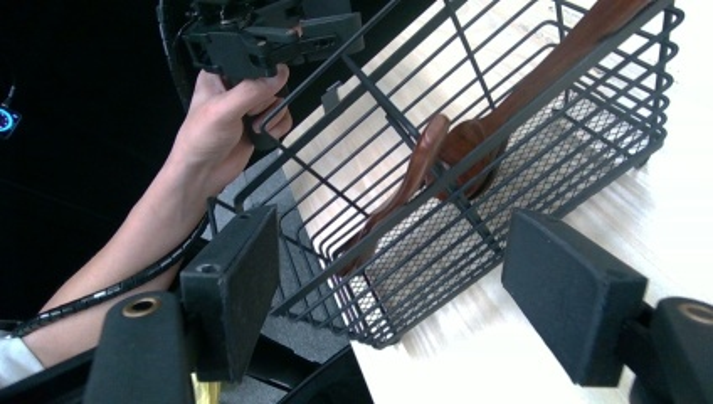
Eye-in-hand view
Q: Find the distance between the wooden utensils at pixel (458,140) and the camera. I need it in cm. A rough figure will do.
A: 22
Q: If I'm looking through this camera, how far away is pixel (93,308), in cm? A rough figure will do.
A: 32
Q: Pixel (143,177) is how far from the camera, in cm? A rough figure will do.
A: 115
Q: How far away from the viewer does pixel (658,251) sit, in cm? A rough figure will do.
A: 20
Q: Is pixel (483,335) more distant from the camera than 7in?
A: Yes.
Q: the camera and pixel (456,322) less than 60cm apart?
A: Yes.
